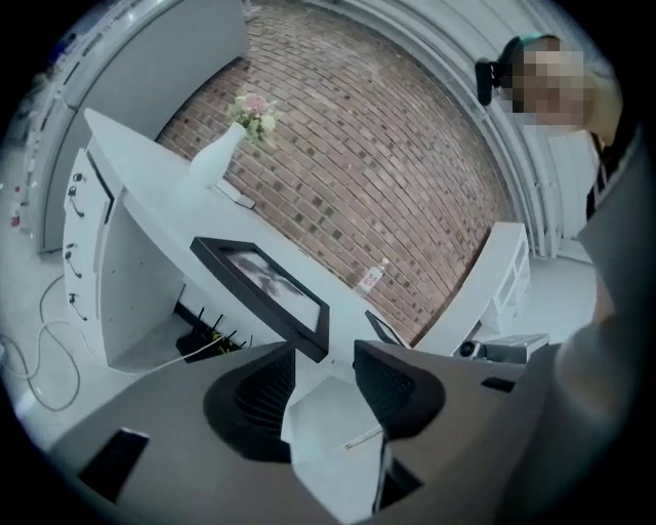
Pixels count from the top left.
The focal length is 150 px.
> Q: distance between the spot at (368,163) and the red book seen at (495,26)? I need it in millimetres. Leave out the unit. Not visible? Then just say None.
None
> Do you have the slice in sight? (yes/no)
no
